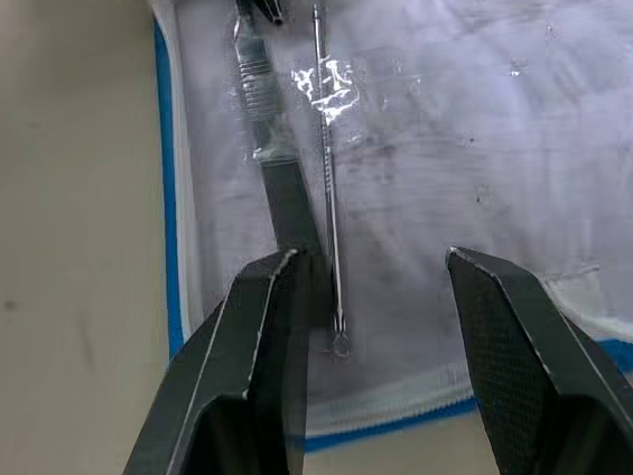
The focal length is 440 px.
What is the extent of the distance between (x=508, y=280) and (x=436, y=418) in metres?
0.04

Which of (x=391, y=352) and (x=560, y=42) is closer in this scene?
(x=391, y=352)

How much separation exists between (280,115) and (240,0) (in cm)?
4.9

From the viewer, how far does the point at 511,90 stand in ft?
0.43

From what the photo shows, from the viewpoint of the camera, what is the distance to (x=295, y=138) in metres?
0.12

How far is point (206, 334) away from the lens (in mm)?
65

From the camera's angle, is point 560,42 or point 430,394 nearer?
point 430,394

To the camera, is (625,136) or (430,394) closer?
(430,394)

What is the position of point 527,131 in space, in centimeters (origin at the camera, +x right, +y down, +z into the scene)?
(6.1, -3.1, 12.4)

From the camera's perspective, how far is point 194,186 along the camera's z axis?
0.12 metres

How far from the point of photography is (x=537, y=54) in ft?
0.45

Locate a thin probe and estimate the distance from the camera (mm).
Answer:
(328, 170), 119 mm

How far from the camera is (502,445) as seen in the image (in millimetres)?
69

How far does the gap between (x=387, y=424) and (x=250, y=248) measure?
5.3 centimetres

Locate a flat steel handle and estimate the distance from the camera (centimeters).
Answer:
(266, 138), 12.3 centimeters

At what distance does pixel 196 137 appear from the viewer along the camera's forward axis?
127mm

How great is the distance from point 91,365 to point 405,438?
0.246 feet

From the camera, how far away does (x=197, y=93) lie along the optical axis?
133 mm

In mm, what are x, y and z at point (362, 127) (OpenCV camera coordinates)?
(13, -31, 124)
